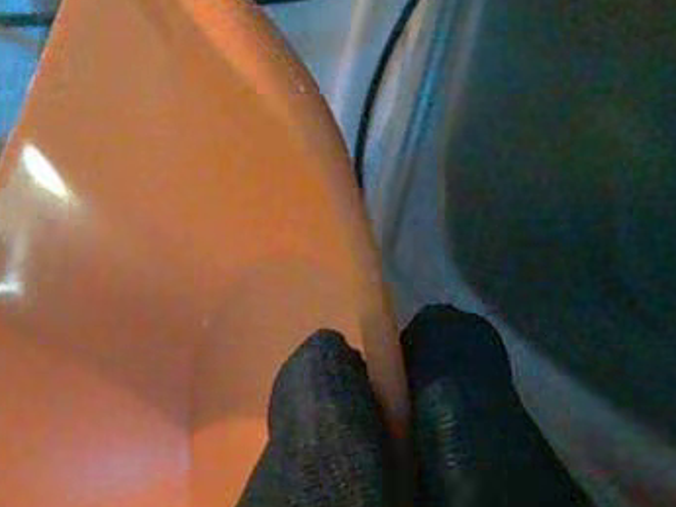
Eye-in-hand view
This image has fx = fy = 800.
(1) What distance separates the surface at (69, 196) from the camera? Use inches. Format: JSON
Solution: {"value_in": 8.1}
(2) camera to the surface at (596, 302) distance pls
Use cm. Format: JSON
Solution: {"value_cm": 30.2}
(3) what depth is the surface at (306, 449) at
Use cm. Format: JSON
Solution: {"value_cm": 7.0}
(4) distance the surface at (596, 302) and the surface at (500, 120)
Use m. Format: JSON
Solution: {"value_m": 0.109}
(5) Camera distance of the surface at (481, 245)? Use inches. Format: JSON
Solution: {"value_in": 13.3}
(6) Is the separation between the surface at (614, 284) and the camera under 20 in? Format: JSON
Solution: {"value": true}
